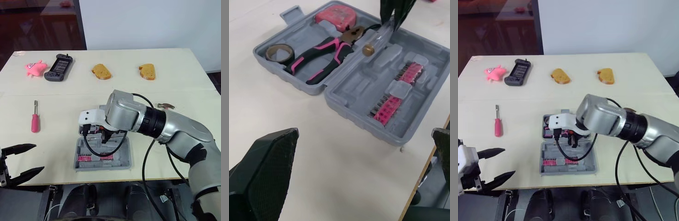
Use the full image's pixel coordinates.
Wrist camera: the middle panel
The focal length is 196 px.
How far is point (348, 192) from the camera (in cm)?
20.1
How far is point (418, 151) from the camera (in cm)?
23.2
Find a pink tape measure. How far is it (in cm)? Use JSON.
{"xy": [334, 14], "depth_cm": 34.4}
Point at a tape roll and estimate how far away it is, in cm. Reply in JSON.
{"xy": [281, 51], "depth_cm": 29.9}
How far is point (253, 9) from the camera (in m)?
0.369
